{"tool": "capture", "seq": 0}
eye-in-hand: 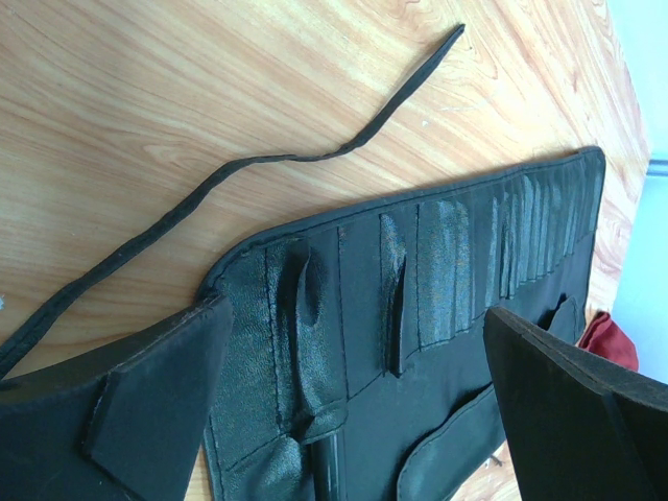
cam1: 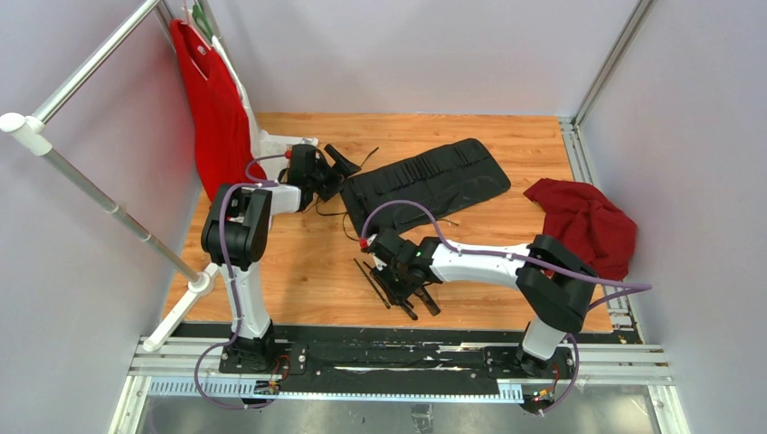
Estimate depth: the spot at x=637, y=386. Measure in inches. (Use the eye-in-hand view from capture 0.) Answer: The depth of the spot at x=637, y=386 is 3.1 inches.
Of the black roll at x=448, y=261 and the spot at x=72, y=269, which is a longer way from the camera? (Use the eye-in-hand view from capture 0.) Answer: Measured from the camera, the farther of the black roll at x=448, y=261 and the spot at x=72, y=269 is the black roll at x=448, y=261.
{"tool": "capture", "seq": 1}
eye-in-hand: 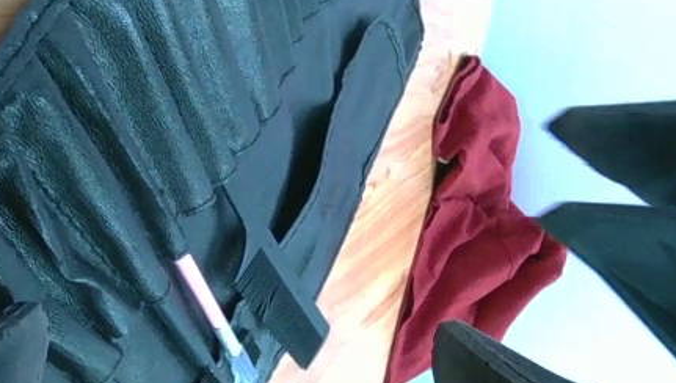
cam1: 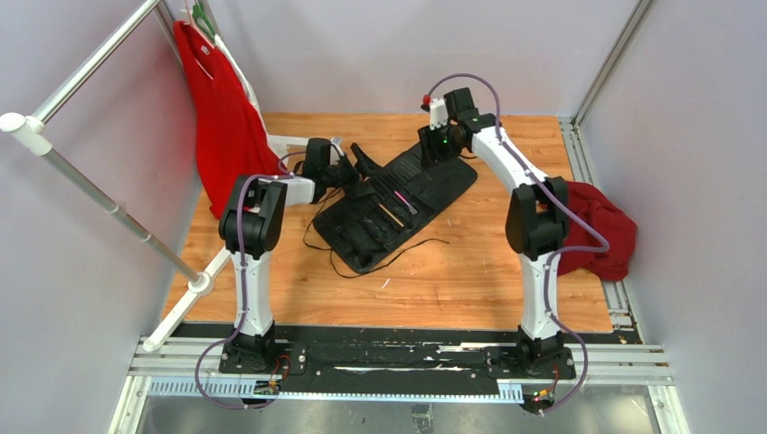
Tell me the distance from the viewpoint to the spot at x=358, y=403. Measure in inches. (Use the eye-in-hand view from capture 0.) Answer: The camera's distance to the spot at x=358, y=403 comes out to 8.4 inches.
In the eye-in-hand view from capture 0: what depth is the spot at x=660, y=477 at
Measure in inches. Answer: The depth of the spot at x=660, y=477 is 2.4 inches.
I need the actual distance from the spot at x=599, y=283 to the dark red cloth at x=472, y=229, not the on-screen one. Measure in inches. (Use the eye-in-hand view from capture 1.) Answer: Going straight from the spot at x=599, y=283 to the dark red cloth at x=472, y=229 covers 7.4 inches.
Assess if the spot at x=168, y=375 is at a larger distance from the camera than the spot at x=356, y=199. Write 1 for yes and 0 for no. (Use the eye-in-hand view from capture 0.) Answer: 0
